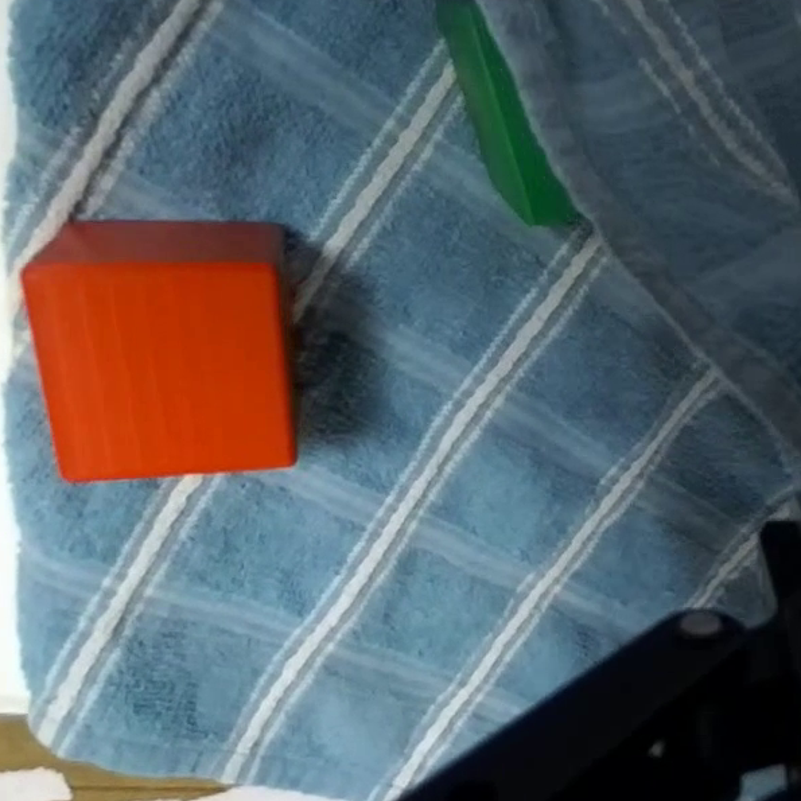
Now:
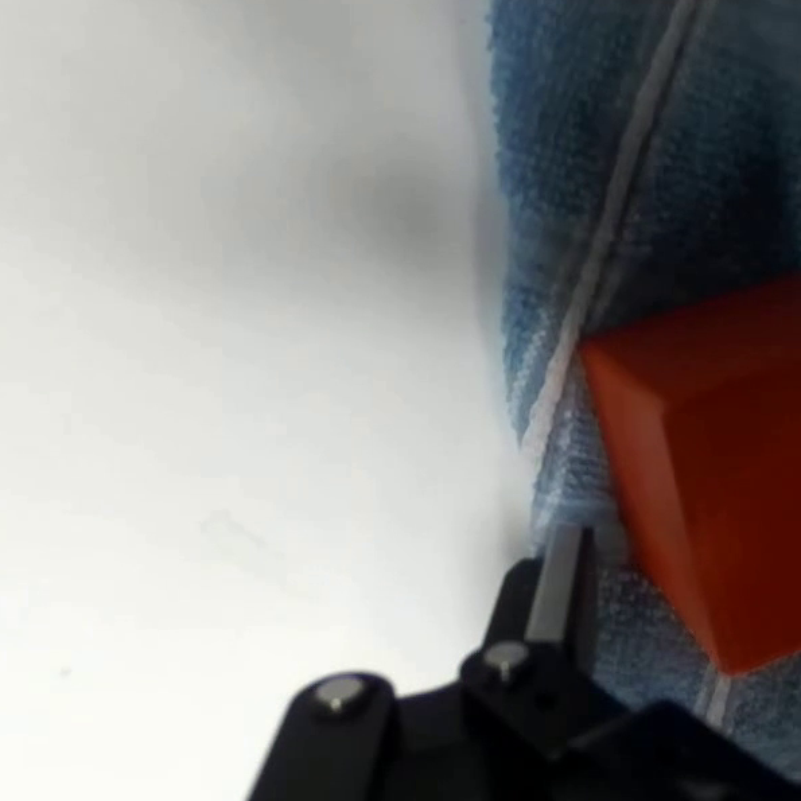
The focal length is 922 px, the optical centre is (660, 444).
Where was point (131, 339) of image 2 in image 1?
out of view
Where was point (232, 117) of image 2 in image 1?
out of view
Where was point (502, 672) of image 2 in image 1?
on the gripper
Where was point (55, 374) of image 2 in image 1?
out of view
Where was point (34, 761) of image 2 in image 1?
out of view
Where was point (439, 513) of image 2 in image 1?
out of view
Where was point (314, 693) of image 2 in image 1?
on the gripper
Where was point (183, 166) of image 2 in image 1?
out of view
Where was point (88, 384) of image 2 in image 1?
out of view
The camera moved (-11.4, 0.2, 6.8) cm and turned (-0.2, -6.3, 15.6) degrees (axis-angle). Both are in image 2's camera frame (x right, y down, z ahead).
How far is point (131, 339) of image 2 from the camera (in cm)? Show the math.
Same point in image 1: out of view, so can't triangulate
Depth ≈ 15.6 cm
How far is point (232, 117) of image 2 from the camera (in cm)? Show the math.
Same point in image 1: out of view, so can't triangulate
Depth ≈ 14.9 cm
